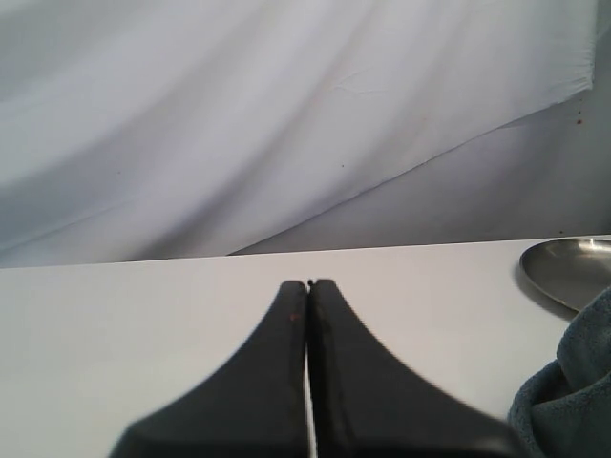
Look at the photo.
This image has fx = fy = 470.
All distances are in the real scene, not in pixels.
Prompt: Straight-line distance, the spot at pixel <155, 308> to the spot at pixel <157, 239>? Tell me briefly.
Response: Roughly 24.7 centimetres in a straight line.

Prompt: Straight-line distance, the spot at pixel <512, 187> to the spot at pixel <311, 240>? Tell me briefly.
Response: Roughly 33.4 centimetres in a straight line.

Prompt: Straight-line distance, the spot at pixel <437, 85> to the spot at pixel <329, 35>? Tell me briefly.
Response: Roughly 17.3 centimetres in a straight line.

